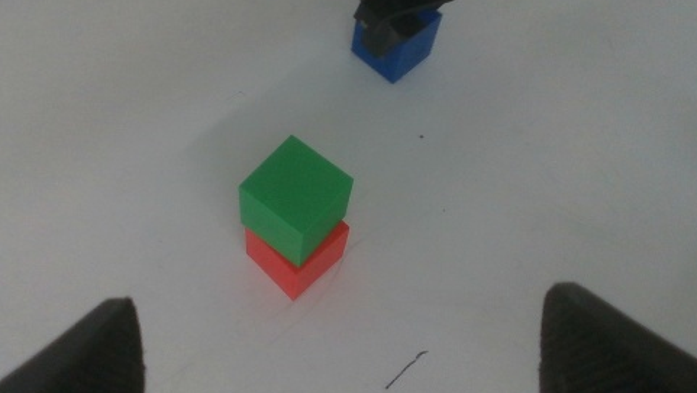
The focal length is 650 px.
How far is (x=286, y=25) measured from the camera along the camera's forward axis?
0.61 metres

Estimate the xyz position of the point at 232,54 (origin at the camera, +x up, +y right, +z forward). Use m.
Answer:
(0.129, -0.105, 0.589)

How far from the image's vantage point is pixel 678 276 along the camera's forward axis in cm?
50.4

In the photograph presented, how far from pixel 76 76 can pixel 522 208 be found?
39.4 centimetres

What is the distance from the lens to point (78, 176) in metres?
0.52

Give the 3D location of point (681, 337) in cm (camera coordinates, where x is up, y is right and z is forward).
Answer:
(-10.0, 23.8, 48.0)

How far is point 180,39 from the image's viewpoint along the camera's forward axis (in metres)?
0.59

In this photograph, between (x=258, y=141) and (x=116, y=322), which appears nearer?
(x=116, y=322)

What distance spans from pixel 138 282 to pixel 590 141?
0.38 m

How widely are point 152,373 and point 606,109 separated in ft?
1.41

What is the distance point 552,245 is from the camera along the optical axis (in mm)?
509

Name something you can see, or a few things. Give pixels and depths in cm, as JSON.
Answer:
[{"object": "green cube", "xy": [293, 197], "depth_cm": 37.7}]

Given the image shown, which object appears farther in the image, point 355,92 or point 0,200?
point 355,92

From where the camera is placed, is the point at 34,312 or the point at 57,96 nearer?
the point at 34,312

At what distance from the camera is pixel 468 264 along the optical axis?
1.628ft

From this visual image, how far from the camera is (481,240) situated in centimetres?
50.8

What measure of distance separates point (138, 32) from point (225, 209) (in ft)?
0.68

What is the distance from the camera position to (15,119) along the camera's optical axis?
539 mm
